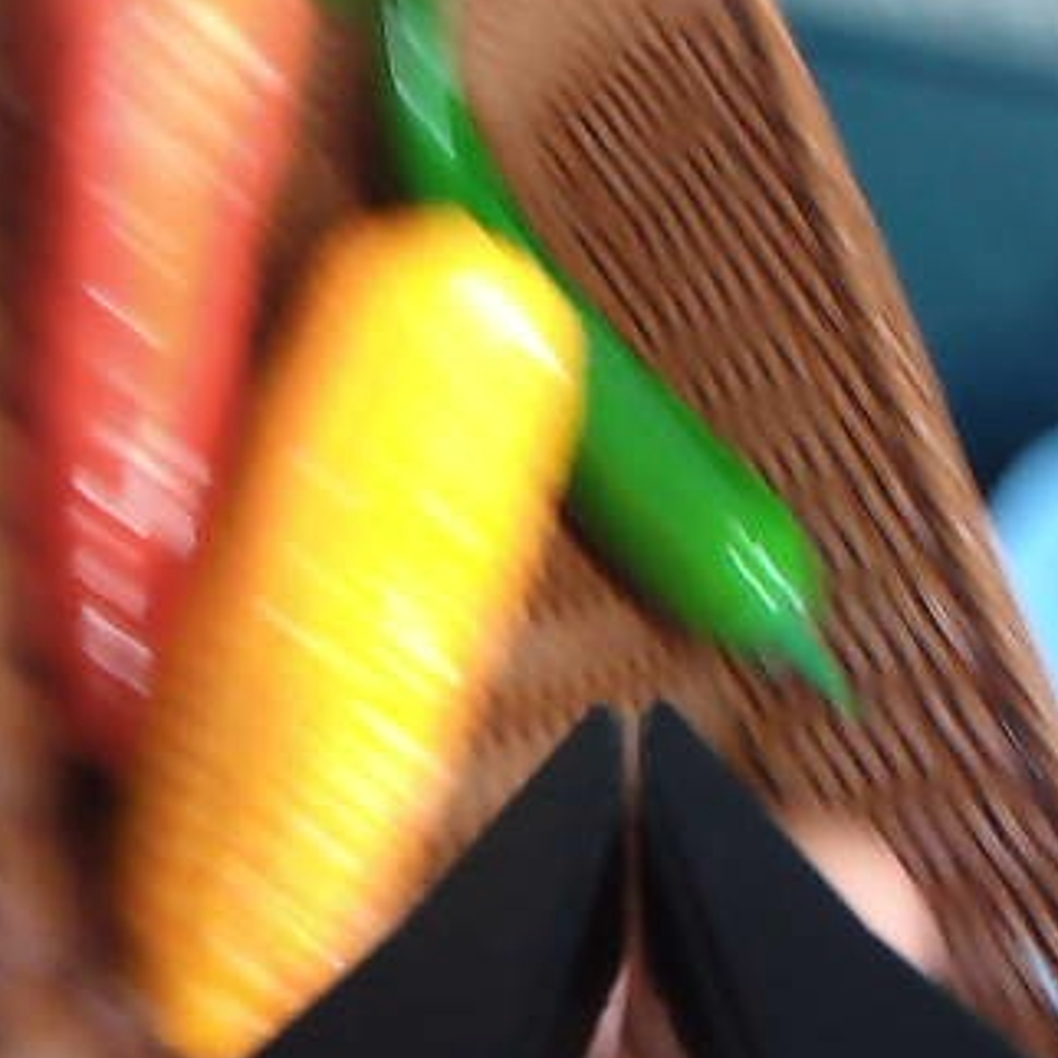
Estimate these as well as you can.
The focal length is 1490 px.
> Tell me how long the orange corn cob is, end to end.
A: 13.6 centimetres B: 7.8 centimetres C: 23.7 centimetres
A
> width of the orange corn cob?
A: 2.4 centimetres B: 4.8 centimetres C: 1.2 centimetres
B
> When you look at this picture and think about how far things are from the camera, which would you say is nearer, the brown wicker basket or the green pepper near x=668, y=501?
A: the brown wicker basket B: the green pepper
B
